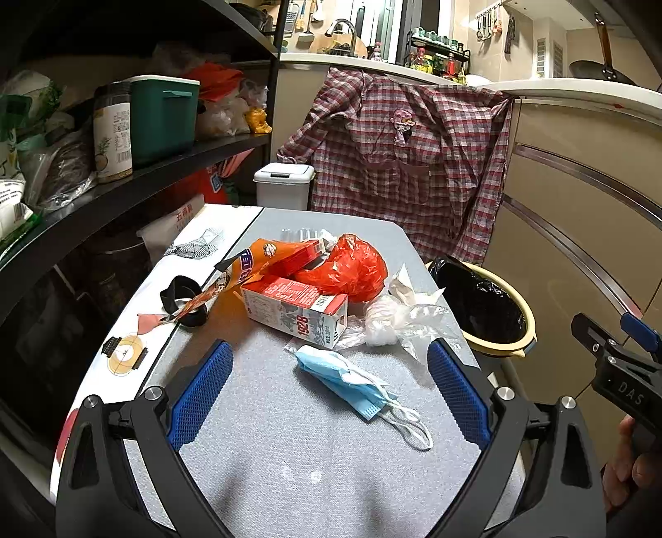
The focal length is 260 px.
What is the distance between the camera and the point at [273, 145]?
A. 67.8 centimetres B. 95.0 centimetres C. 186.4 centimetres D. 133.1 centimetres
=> B.
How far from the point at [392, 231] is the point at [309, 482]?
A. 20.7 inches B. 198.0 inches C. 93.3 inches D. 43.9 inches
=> A.
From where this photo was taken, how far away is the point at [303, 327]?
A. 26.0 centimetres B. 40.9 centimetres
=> A.
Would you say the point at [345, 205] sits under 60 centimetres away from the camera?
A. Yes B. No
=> B.
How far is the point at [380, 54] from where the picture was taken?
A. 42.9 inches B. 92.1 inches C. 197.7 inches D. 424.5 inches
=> A.
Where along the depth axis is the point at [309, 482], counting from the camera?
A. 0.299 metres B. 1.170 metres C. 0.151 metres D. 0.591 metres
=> C.
